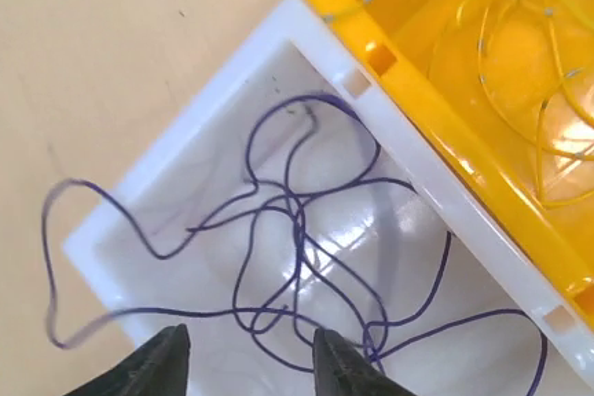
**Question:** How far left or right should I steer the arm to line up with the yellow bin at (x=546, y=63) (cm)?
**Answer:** Right: 11.3 centimeters.

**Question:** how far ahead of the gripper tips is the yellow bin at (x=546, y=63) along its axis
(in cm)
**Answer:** About 11.2 centimeters.

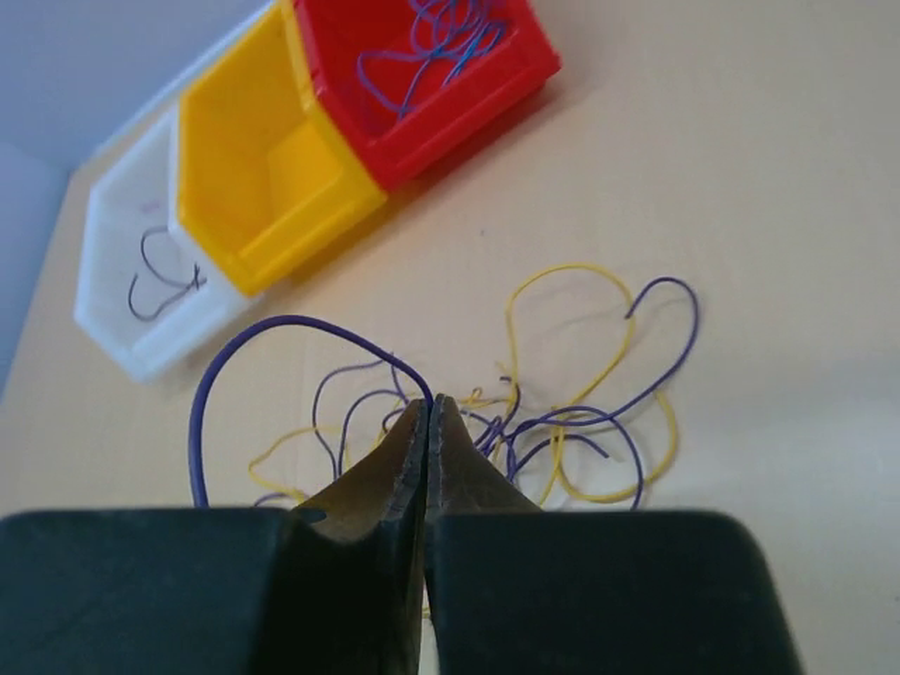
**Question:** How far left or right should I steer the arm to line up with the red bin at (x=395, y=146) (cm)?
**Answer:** Left: 2.6 centimeters.

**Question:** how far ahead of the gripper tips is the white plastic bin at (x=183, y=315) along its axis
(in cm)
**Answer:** About 17.8 centimeters.

